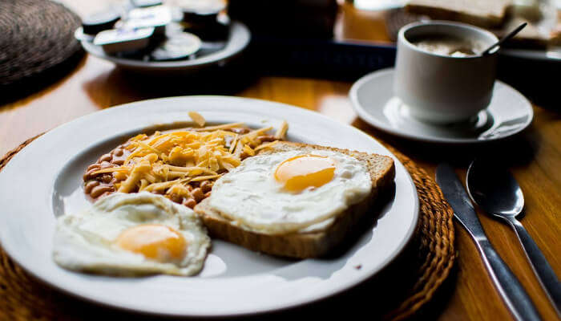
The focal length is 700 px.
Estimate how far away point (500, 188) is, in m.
0.51
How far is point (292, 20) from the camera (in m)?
0.71
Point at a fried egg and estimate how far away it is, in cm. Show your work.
Pixel: (289, 190)
Endpoints: (207, 203), (369, 177)
Apparent size = sqrt((369 - 207)^2 + (203 - 177)^2) = 164 px
Physical size: about 10.7 cm
Distance = focal length * physical size / apparent size = 700 * 10.7 / 164 = 45.7 cm
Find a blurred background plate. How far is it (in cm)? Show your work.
Pixel: (183, 65)
Endpoints: (86, 50), (247, 46)
Apparent size = sqrt((247 - 86)^2 + (50 - 46)^2) = 161 px
Physical size: about 14.8 cm
Distance = focal length * physical size / apparent size = 700 * 14.8 / 161 = 64.3 cm
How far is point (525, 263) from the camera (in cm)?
45.1
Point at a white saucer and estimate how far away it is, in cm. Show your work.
Pixel: (409, 127)
Endpoints: (353, 103), (528, 123)
Apparent size = sqrt((528 - 353)^2 + (123 - 103)^2) = 176 px
Physical size: about 15.4 cm
Distance = focal length * physical size / apparent size = 700 * 15.4 / 176 = 61.2 cm
